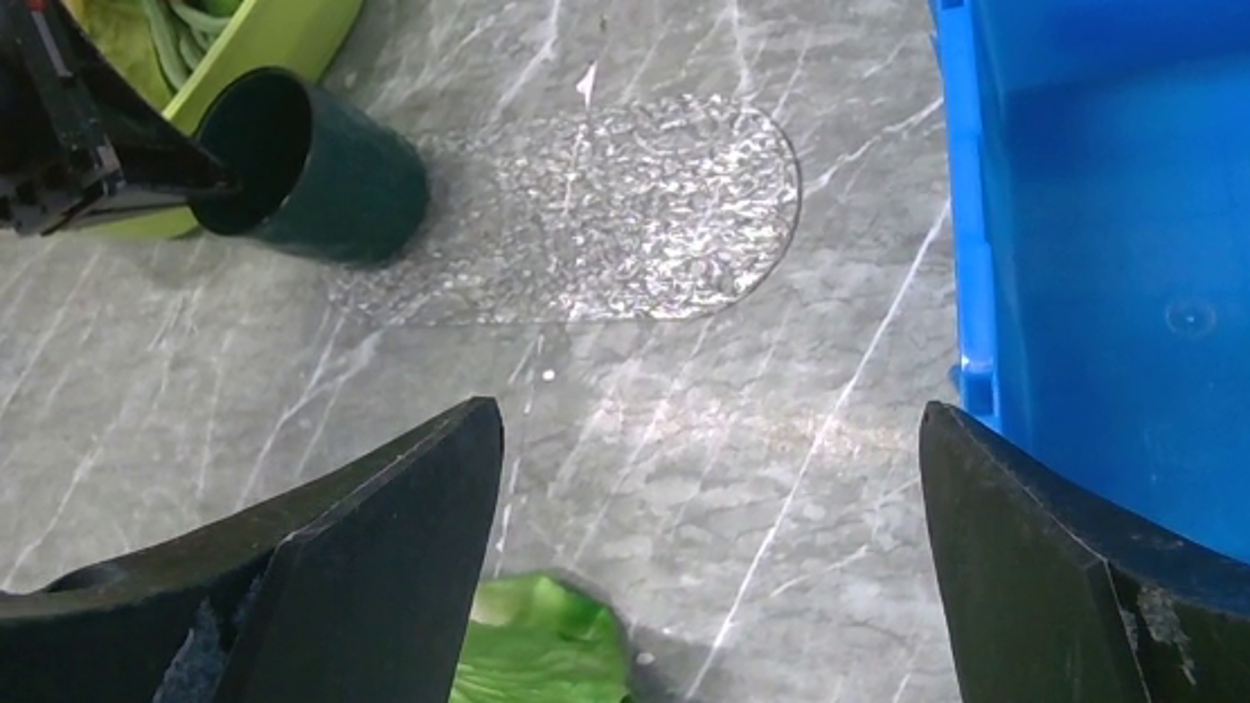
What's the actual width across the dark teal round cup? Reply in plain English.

Roughly 8.0 centimeters.

